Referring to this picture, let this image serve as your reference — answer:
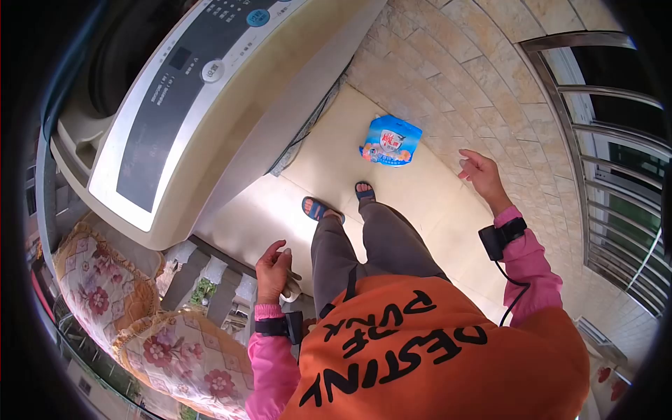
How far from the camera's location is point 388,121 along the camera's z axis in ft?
3.482

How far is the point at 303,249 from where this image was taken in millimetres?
1236

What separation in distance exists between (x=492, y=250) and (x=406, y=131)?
35.01 inches

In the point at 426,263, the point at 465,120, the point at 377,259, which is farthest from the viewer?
the point at 465,120

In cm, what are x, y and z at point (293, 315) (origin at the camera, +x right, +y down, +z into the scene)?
(-11.7, 20.5, 37.9)

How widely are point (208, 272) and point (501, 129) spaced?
5.267 feet

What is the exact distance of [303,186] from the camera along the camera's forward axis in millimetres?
1121

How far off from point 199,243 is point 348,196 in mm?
973

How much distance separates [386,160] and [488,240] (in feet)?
2.734

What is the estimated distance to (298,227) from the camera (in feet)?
3.915

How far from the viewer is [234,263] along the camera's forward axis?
1.130 meters

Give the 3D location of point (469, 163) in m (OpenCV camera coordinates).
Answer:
(0.243, -0.101, 0.390)

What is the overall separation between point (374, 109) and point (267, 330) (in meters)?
1.109

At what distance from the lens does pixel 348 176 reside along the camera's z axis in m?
1.138

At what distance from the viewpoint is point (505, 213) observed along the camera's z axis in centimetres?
33.3

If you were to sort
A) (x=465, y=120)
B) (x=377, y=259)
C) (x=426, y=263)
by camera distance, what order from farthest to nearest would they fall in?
1. (x=465, y=120)
2. (x=377, y=259)
3. (x=426, y=263)

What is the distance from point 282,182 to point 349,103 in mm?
544

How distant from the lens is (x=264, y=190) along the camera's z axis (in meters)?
1.110

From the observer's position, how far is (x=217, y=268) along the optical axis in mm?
1091

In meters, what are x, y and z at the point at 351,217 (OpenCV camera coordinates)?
(-0.003, 0.032, 1.265)

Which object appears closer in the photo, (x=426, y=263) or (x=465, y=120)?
(x=426, y=263)
